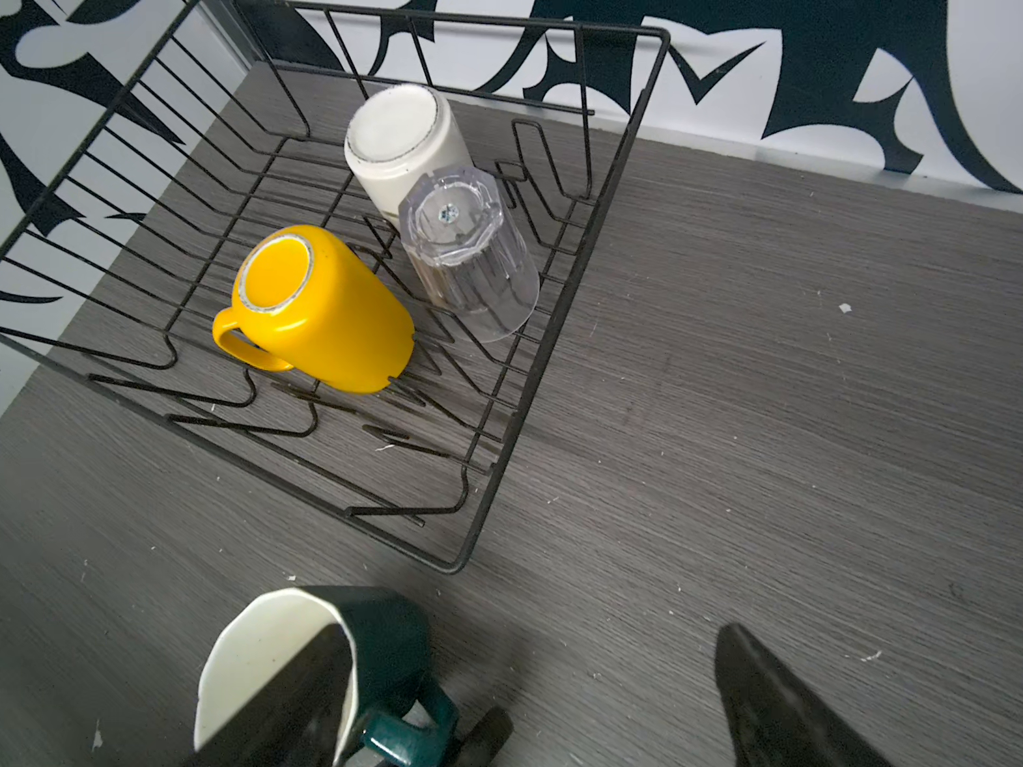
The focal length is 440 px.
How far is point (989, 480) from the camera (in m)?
0.267
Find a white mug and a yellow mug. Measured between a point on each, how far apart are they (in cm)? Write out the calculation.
White mug: at (404, 139), depth ≈ 29.4 cm
Yellow mug: at (322, 316), depth ≈ 25.5 cm
Offset across the image ≈ 12.2 cm
Depth offset = 29.4 - 25.5 = 3.9 cm
Distance = sqrt(offset across the image^2 + depth offset^2) = sqrt(12.2^2 + 3.9^2) = 12.8 cm
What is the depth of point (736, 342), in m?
0.327
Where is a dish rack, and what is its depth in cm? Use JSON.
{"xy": [260, 177], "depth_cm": 47.4}
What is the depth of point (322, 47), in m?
0.521
